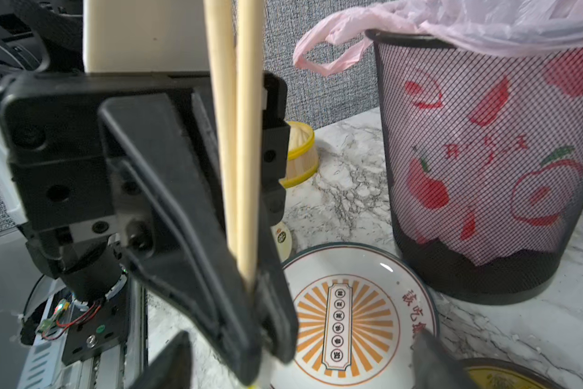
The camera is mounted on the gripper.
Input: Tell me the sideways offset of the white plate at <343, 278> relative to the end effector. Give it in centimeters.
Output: Roughly 4.9 cm right.
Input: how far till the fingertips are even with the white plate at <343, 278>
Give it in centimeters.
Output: Roughly 23.8 cm ahead of the tips.
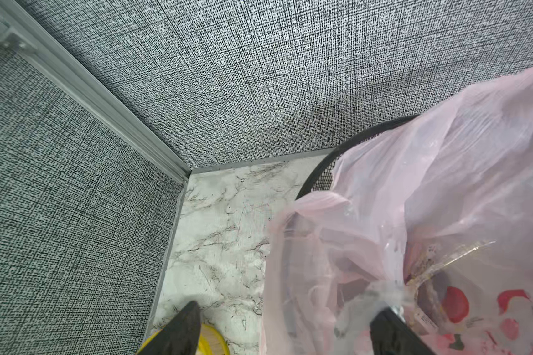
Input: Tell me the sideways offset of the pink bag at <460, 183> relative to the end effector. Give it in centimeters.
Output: Roughly 16.2 cm right.
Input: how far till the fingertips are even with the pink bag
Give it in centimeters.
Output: Roughly 11.0 cm ahead of the tips.
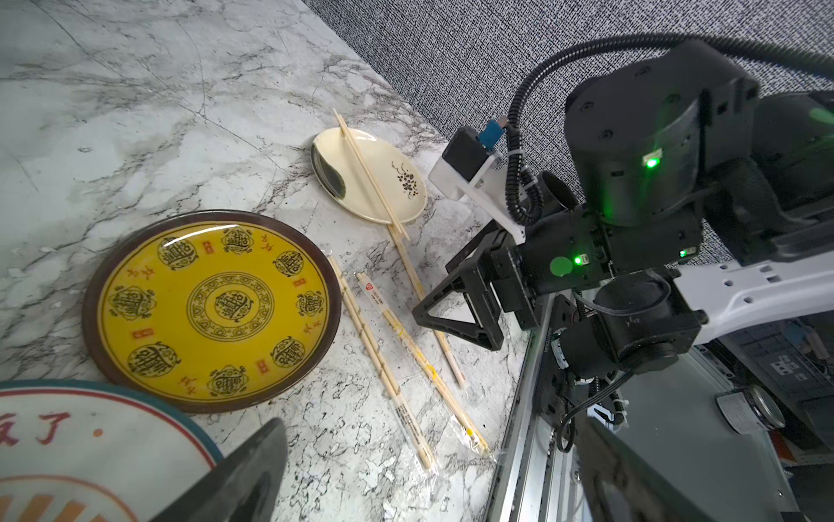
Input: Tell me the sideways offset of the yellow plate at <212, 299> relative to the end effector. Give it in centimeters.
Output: Roughly 15.5 cm left.
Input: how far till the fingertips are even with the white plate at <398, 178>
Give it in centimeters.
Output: Roughly 34.4 cm ahead of the tips.
